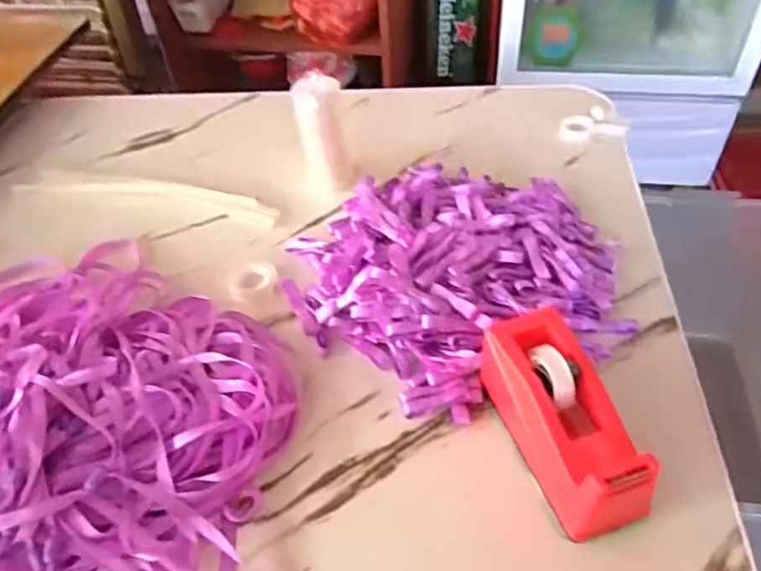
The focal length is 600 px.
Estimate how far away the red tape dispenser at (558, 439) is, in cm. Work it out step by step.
Edges: (507, 318), (625, 526)
Actual size ≈ 16.5 cm
Size in pixels = √((625 - 507)² + (526 - 318)²) = 239 px
Depth = focal length · actual size / size in pixels = 600 · 16.5 / 239 = 41.4 cm
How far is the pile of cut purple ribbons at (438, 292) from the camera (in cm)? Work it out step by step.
Edges: (283, 288), (616, 288)
Actual size ≈ 29.9 cm
Size in pixels = 616 - 283 = 333 px
Depth = focal length · actual size / size in pixels = 600 · 29.9 / 333 = 53.9 cm
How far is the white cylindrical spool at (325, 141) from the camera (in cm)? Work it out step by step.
Edges: (312, 71), (330, 196)
Actual size ≈ 13.1 cm
Size in pixels = √((330 - 312)² + (196 - 71)²) = 126 px
Depth = focal length · actual size / size in pixels = 600 · 13.1 / 126 = 62.4 cm
